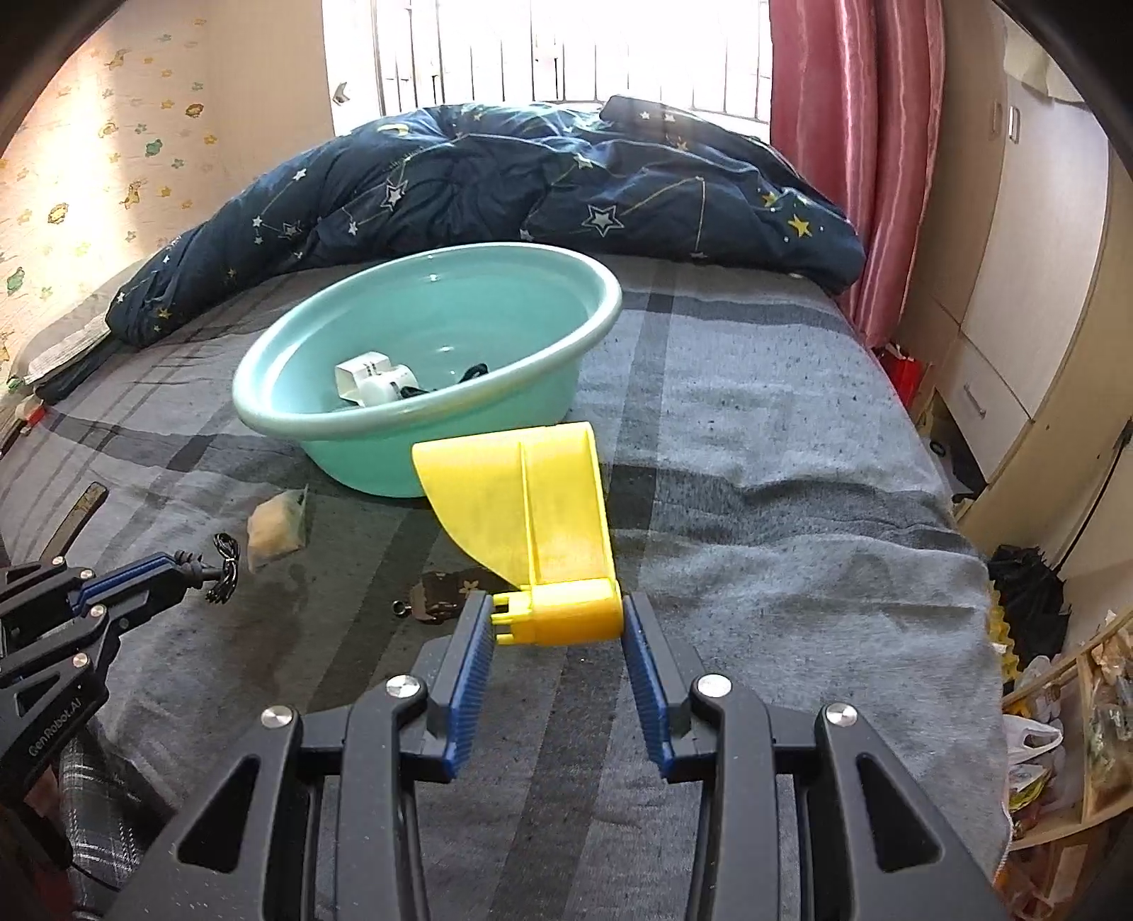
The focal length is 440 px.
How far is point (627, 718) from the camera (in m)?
0.17
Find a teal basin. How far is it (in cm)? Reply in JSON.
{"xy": [297, 419], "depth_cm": 17.2}
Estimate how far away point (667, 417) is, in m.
0.30
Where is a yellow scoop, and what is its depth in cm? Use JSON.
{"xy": [524, 496], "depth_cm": 13.5}
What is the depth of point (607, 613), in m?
0.11
